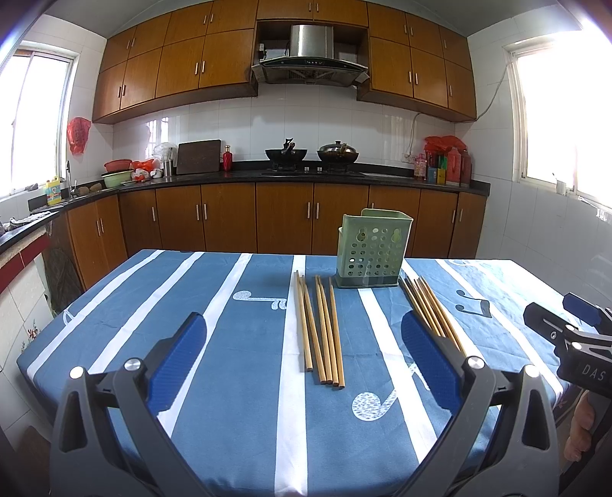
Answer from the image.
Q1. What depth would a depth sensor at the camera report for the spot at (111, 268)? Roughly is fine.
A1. 1.3 meters

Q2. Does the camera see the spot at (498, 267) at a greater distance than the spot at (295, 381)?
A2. yes

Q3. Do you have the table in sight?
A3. yes

